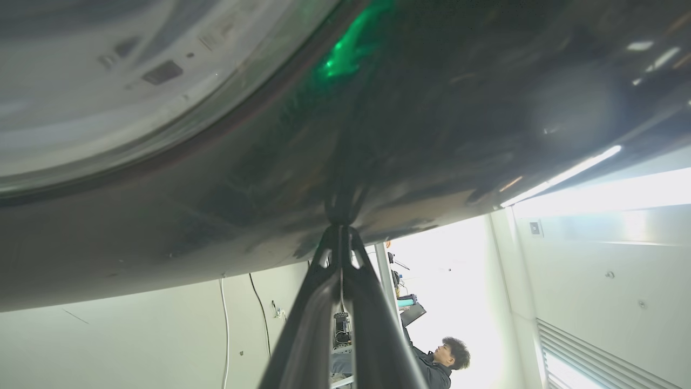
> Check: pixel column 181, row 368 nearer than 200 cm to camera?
yes
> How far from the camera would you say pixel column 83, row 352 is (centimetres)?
47.9
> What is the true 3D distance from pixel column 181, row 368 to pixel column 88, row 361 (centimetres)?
29.4
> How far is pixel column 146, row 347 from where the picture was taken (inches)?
24.9
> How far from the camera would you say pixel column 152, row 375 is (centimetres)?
61.7
